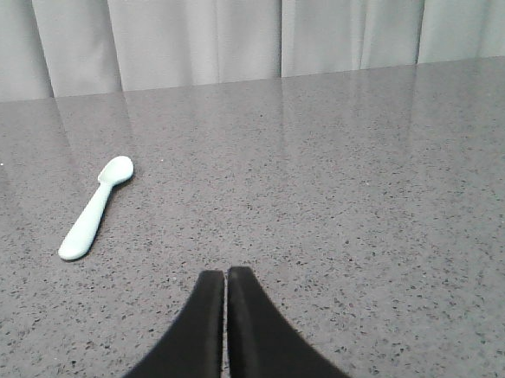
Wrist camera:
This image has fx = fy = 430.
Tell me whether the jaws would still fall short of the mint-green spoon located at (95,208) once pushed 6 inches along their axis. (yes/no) yes
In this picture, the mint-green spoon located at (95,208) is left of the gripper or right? left
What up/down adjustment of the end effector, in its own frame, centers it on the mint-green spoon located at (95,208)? 3.0 inches down
